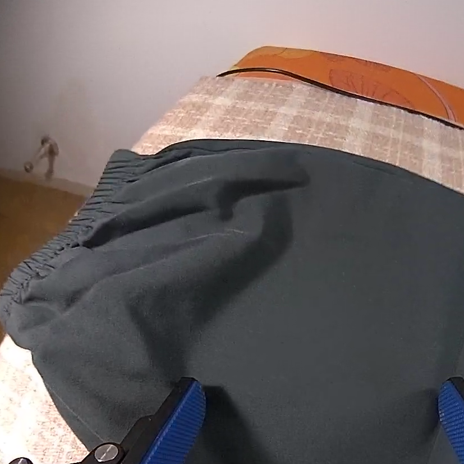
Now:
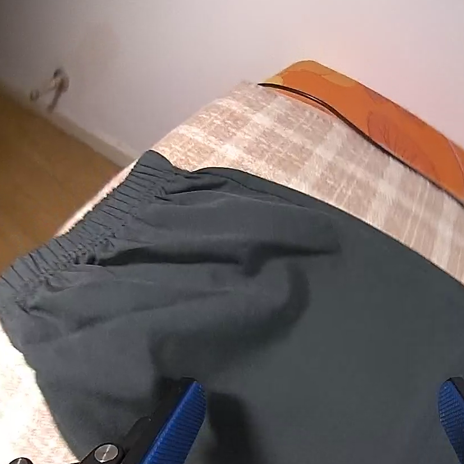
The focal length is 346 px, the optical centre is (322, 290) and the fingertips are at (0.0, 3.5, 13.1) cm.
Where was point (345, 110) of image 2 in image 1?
[304, 72]
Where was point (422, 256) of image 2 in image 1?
[410, 172]
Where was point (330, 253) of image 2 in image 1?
[302, 183]
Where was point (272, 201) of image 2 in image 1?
[236, 152]
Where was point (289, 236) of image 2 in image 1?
[254, 176]
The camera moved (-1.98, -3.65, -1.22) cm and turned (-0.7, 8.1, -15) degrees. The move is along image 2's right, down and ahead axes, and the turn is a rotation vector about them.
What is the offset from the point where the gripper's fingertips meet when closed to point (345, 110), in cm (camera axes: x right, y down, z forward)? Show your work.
In image 1: (304, 72)
Lens distortion: too large to triangulate
Depth by eye ≈ 24.7 cm
Right of the camera ≈ 1.8 cm
Down from the camera ≈ -14.2 cm
From the fingertips = (right, down, depth) − fingertips = (1.8, -14.2, 24.7) − (0.0, 3.5, 13.1) = (1.8, -17.7, 11.6) cm
Between the fingers? no
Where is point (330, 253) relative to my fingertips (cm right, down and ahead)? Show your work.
In image 1: (302, 183)
Lens distortion: small
Without the rotation = (302, 183) rotated by (0.7, -8.1, 15) degrees = (282, 169)
Disparity in y = 169 − 253 = -84 px
Pixels from centre = 169 − 290 = -121 px
Depth = (focal length × move down − pixels from centre × move ahead) / disparity = (346 × (-3.65) − (-121) × (-1.22)) / (-84) = (-1262.9 − 147.62) / (-84) = -1410.52 / (-84) = 16.8 cm
Right of the camera = (x − centre x) × depth / focal length = (330 − 322) × 16.8 / 346 = 0.4 cm
Down from the camera = (y − centre y) × depth / focal length = (253 − 290) × 16.8 / 346 = -1.8 cm
From the fingertips = (right, down, depth) − fingertips = (0.4, -1.8, 16.8) − (0.0, 3.5, 13.1) = (0.4, -5.3, 3.7) cm
Between the fingers? no
